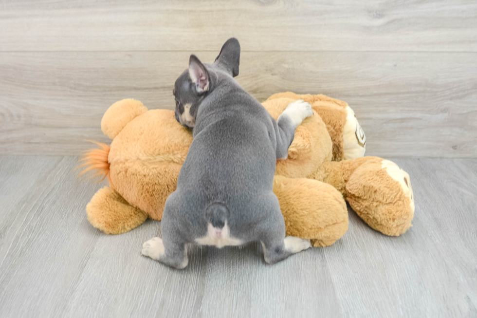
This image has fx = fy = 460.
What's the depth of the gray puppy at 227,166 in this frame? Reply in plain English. 56.7 cm, roughly.
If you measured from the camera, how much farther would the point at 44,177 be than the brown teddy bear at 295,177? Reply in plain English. Just about 15.2 cm.
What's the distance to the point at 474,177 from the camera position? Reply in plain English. Depth: 82.6 cm.
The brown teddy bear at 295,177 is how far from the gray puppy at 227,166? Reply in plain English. Just about 16.4 cm.
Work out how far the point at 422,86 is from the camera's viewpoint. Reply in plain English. Depth: 81.2 cm.
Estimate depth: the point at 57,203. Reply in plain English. Maybe 76.7 cm.
